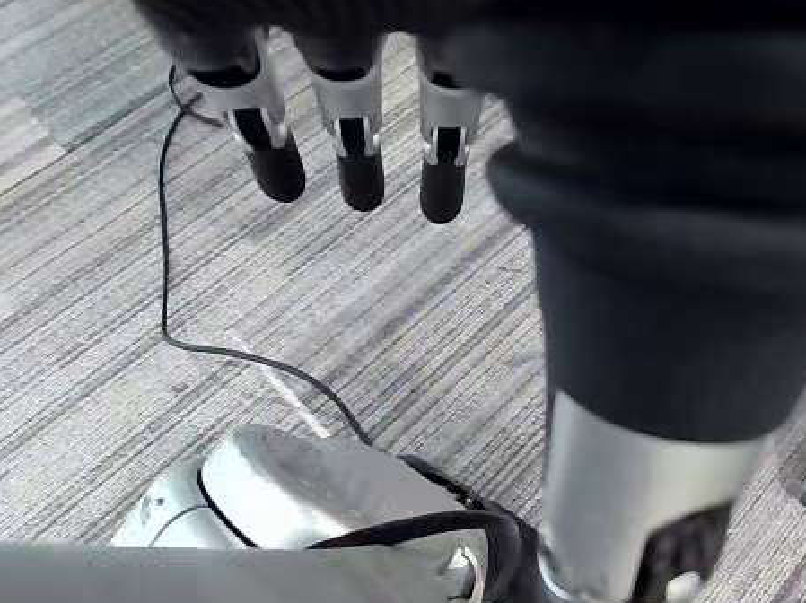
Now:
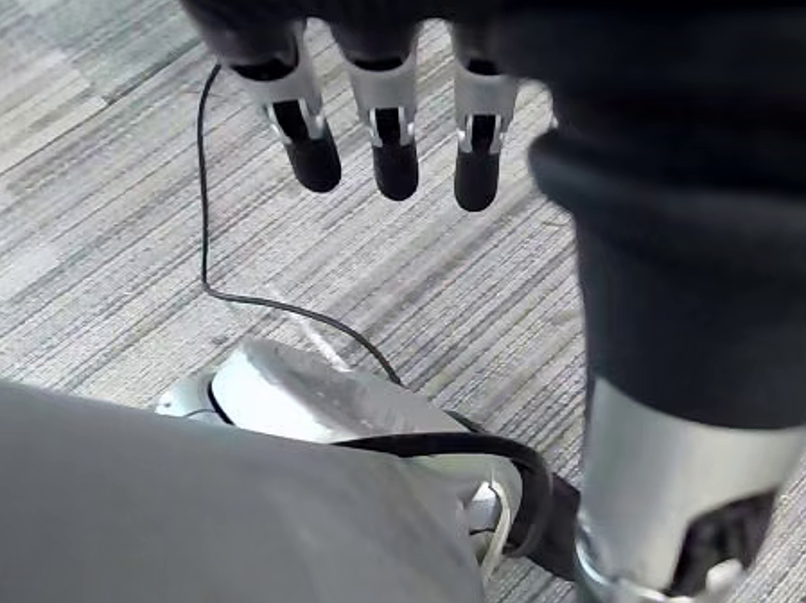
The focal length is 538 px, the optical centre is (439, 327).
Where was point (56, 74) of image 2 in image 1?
[14, 122]
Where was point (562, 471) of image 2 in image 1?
[521, 511]
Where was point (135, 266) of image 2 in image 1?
[93, 314]
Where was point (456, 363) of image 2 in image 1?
[417, 407]
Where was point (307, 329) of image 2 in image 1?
[269, 375]
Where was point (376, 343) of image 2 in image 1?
[337, 389]
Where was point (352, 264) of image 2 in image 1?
[314, 310]
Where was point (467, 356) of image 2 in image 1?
[428, 399]
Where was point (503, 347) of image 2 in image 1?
[463, 389]
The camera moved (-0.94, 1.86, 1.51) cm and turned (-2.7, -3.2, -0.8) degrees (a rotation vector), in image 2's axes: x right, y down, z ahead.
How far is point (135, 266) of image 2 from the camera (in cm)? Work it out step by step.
In image 1: (93, 314)
Lens distortion: small
Corrected for the turn = (93, 314) rotated by (2.7, 3.2, 0.8) degrees = (134, 285)
Parallax in y = 285 - 266 = 19 px
Pixels from centre = 285 - 327 = -42 px
Depth = (focal length × move down - pixels from centre × move ahead) / parallax = (538 × 1.86 - (-42) × 1.51) / 19 = (1000.68 - (-63.42)) / 19 = 1064.1 / 19 = 56.0 cm
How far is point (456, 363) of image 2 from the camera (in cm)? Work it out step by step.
In image 1: (417, 407)
Lens distortion: small
Corrected for the turn = (417, 407) rotated by (2.7, 3.2, 0.8) degrees = (446, 381)
Parallax in y = 381 - 363 = 18 px
Pixels from centre = 381 - 327 = 54 px
Depth = (focal length × move down - pixels from centre × move ahead) / parallax = (538 × 1.86 - 54 × 1.51) / 18 = (1000.68 - 81.54) / 18 = 919.14 / 18 = 51.1 cm
